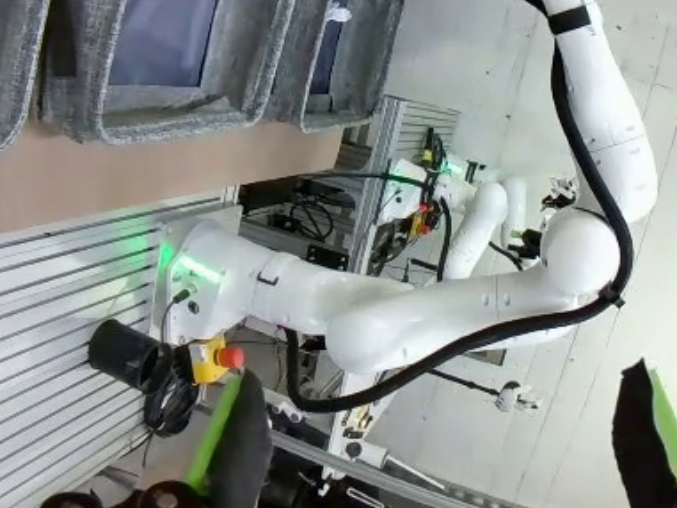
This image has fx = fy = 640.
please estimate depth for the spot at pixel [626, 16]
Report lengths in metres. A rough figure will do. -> About 3.14 m.
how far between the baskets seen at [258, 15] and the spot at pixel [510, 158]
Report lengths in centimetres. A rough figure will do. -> About 312 cm.
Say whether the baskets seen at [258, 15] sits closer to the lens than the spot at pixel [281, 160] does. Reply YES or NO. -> YES
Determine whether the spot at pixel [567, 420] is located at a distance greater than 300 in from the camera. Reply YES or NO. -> NO
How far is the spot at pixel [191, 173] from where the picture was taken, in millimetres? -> I'd say 747 mm.
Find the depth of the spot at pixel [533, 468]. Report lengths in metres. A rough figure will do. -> Roughly 4.01 m from the viewpoint.
